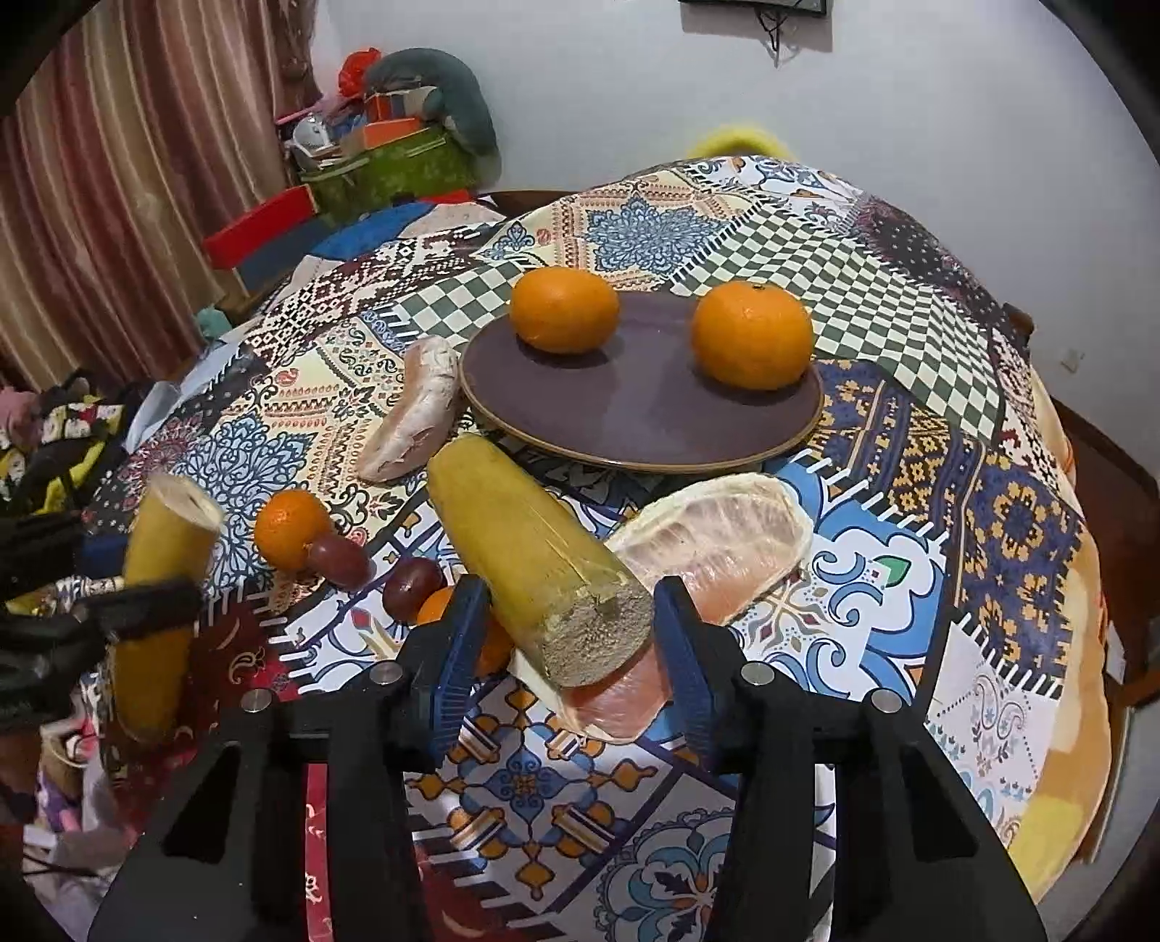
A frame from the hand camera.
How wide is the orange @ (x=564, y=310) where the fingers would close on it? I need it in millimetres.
60 millimetres
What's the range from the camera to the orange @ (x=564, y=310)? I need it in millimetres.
225 millimetres
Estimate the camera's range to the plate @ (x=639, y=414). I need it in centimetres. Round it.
21 centimetres
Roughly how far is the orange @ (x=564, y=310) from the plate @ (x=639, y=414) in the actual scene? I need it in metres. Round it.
0.07 metres
